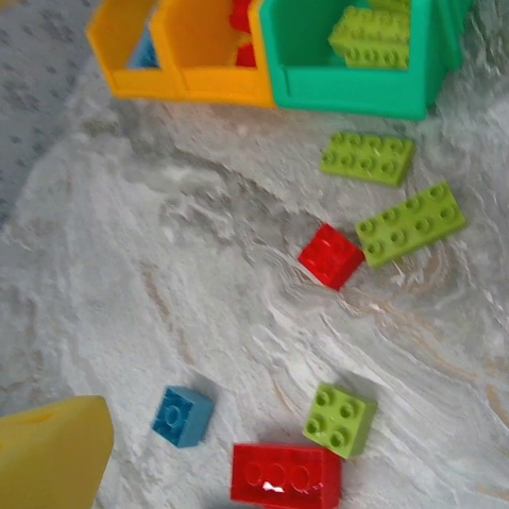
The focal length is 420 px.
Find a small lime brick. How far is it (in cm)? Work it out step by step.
Pixel: (341, 416)
Edges: (309, 410), (367, 433)
Size in pixels = √((367 − 309)² + (433 − 410)²) = 62 px
True size ≈ 3.5 cm
Distance = focal length × true size ÷ size in pixels = 420 × 3.5 ÷ 62 = 23.7 cm
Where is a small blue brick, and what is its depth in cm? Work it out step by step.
Pixel: (185, 410)
Edges: (159, 408), (206, 426)
Size in pixels = √((206 − 159)² + (426 − 408)²) = 50 px
True size ≈ 3.7 cm
Distance = focal length × true size ÷ size in pixels = 420 × 3.7 ÷ 50 = 31.1 cm
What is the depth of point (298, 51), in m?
0.306
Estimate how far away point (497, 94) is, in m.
0.262
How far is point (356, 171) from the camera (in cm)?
28.8
